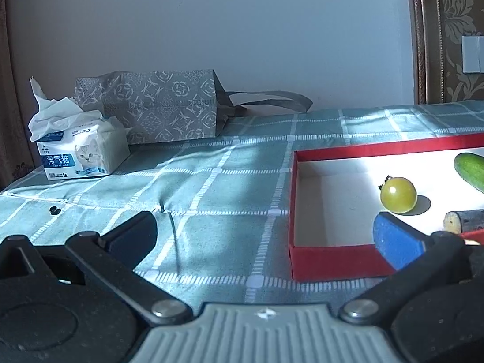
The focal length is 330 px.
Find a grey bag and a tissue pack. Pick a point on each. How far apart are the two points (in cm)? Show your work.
Grey bag: pixel (159, 106), depth: about 55.8 cm
Tissue pack: pixel (93, 149), depth: about 44.4 cm
Difference across the image: about 10.1 cm
Depth difference = 55.8 - 44.4 = 11.4 cm
Straight-line distance = sqrt(difference across the image^2 + depth difference^2) = sqrt(10.1^2 + 11.4^2) = 15.2 cm
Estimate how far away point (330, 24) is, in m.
0.75
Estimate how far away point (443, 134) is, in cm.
47.1
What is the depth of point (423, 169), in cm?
35.4
